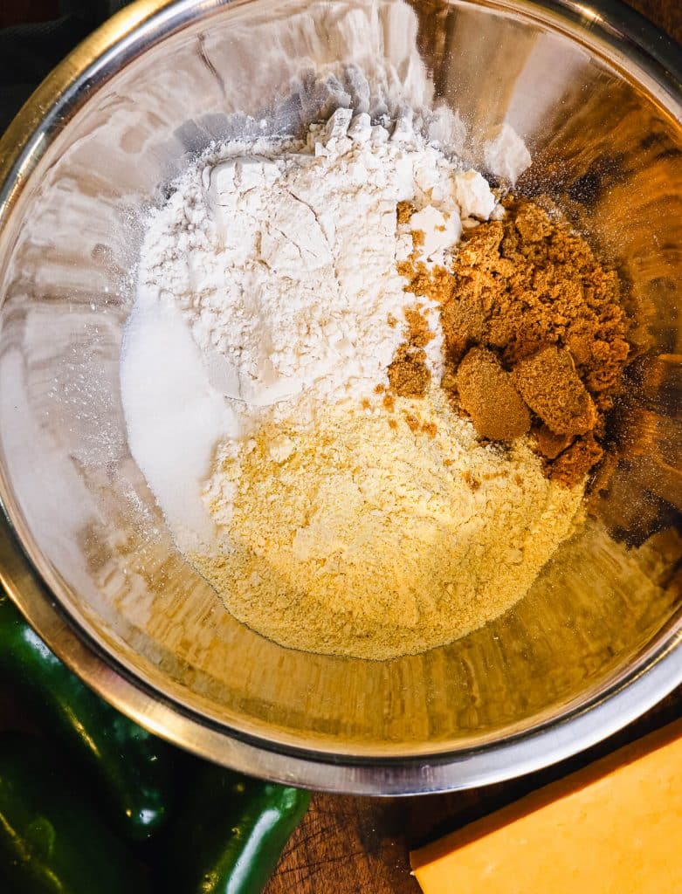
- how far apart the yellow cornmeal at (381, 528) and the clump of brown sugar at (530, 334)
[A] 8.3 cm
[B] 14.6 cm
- A
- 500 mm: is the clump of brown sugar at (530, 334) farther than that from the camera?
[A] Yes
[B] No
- B
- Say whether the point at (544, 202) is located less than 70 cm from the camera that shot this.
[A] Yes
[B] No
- A
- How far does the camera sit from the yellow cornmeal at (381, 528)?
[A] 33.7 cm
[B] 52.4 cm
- A
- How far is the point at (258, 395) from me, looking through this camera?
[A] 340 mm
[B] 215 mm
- A
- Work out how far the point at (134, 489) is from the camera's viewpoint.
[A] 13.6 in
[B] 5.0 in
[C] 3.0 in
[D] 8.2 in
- A
